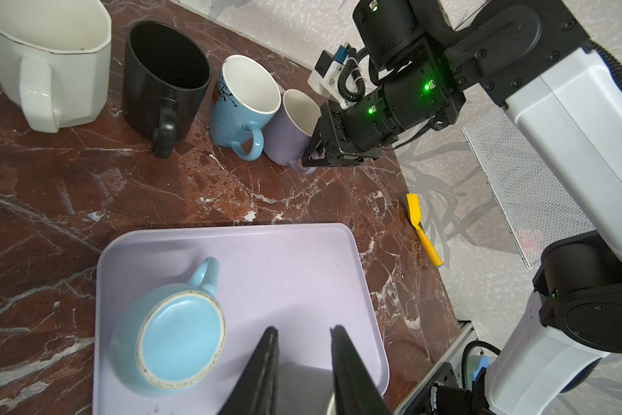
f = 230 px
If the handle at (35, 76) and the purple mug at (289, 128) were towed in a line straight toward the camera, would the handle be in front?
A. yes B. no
A. yes

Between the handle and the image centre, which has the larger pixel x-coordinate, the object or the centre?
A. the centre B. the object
A. the centre

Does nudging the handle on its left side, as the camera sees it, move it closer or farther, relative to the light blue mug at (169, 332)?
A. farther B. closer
B. closer

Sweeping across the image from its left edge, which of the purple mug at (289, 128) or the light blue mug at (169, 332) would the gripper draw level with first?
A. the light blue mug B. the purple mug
A. the light blue mug

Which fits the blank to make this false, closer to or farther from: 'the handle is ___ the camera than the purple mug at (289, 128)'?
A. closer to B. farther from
B. farther from

